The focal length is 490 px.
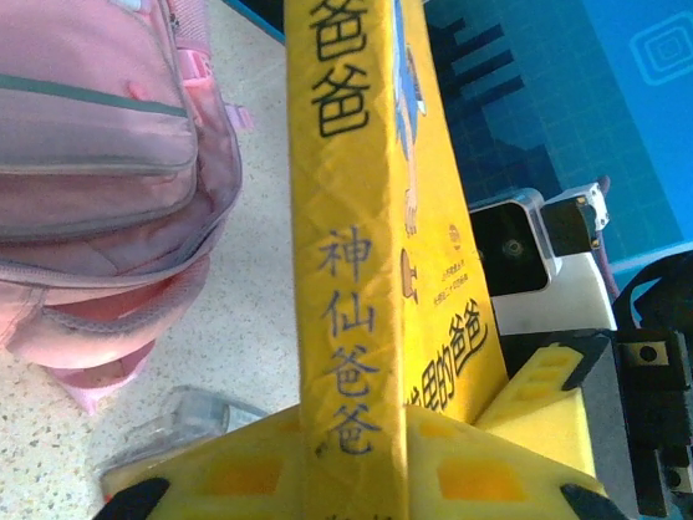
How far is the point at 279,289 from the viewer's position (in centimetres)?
52.0

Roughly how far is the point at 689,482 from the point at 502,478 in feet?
0.514

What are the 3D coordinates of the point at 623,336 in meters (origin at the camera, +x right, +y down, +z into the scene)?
(0.110, 0.030, 0.189)

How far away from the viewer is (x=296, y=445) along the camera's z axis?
73 mm

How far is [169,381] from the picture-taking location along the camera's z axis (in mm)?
359

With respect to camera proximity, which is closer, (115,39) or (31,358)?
(31,358)

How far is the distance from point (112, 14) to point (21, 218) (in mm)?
185

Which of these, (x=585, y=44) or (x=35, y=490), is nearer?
(x=35, y=490)

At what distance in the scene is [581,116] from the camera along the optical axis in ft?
2.122

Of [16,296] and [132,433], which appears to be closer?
[16,296]

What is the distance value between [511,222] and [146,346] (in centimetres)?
24.6

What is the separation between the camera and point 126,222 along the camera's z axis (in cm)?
31.2

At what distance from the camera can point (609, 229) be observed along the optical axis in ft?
2.069

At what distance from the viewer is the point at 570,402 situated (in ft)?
0.449

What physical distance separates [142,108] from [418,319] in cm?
31.0

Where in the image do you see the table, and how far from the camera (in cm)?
[20,478], 25.7 cm

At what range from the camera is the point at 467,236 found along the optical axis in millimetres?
169

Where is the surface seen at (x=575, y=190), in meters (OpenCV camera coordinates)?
(0.102, -0.031, 0.213)
